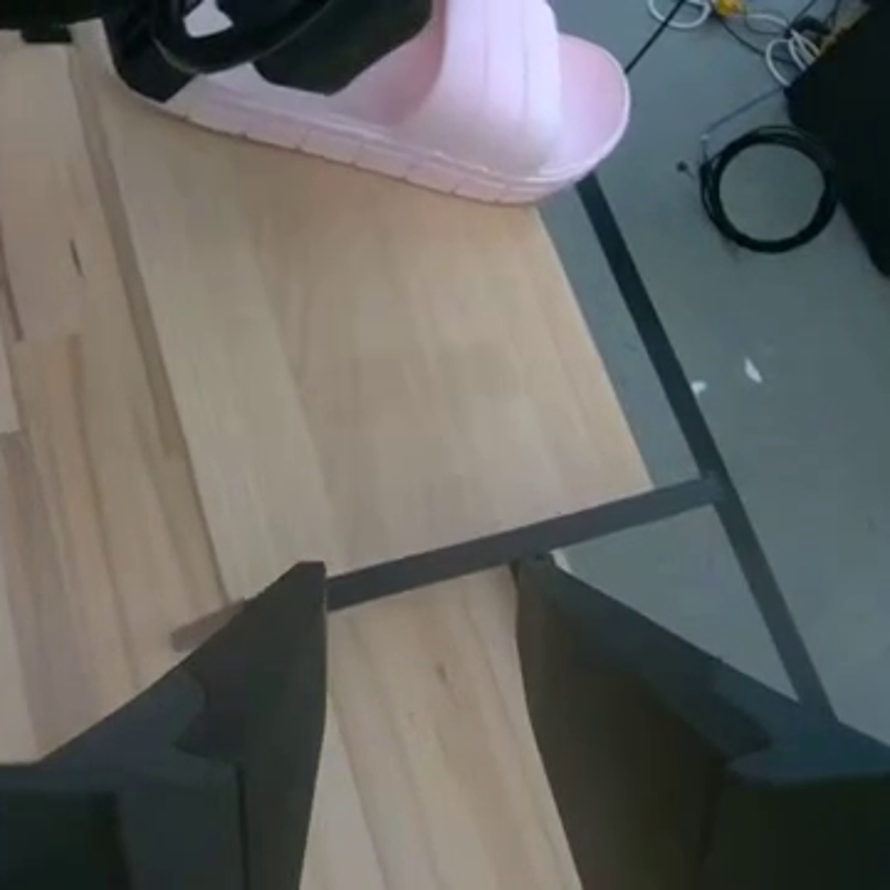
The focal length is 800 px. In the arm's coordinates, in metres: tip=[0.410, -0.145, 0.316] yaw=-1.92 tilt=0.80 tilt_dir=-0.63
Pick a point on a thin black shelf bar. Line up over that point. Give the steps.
Thin black shelf bar: at (525, 537)
Where the gripper would land: (199, 731)
Error right in the image ≈ 0.114 m
Error up in the image ≈ 0.070 m
Image right, in the arm's axes = (cos(yaw), sin(yaw)) = (cos(-1.92), sin(-1.92)) = (-0.342, -0.940)
Image up, in the arm's axes = (-sin(yaw), cos(yaw)) = (0.940, -0.342)
Move = error right * image right + error up * image up = 0.114 * (-0.342, -0.940) + 0.070 * (0.940, -0.342) = (0.027, -0.131) m
Goal = tip + move = (0.410, -0.145) + (0.027, -0.131) = (0.437, -0.276) m
Distance to move = sqrt(0.027^2 + (-0.131)^2) = 0.134 m
Already lined up (within 0.02 m)? 0.134 >= 0.02, so no
